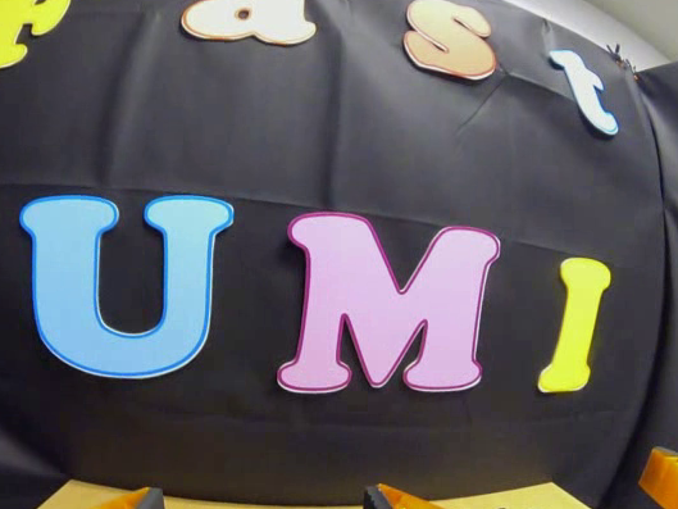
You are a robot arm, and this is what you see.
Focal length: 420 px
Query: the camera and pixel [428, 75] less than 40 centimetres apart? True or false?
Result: false
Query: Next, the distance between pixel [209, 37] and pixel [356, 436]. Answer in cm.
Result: around 81.8 centimetres
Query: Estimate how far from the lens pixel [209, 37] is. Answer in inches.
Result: around 24.1 inches
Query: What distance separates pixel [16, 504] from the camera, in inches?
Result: around 18.1 inches
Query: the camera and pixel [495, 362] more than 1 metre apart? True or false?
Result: false
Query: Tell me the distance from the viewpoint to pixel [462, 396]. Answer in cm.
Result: around 63.3 centimetres
